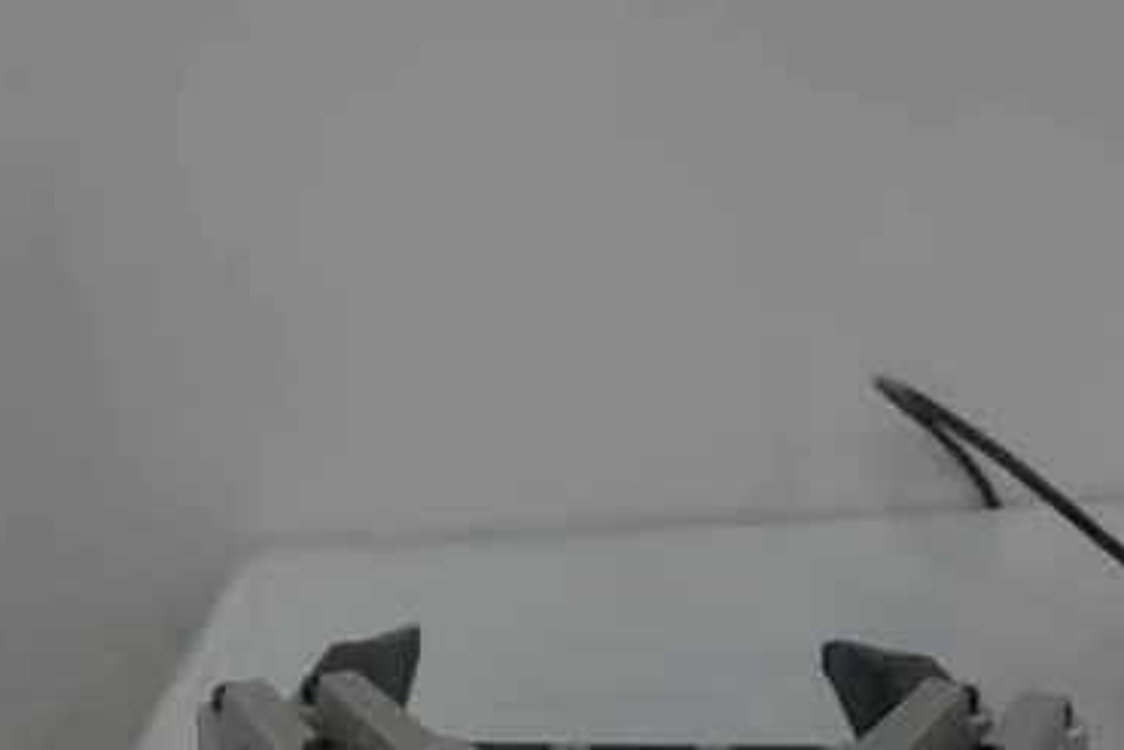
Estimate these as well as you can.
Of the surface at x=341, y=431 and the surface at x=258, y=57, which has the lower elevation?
the surface at x=341, y=431
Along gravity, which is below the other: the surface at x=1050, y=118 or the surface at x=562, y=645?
the surface at x=562, y=645
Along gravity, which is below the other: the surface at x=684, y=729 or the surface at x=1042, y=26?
the surface at x=684, y=729
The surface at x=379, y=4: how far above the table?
11.6 inches
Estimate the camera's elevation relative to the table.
11.4 inches
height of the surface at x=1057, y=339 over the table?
4.0 inches
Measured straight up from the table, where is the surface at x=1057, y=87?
9.5 inches
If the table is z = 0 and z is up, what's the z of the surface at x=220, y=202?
8.0 inches
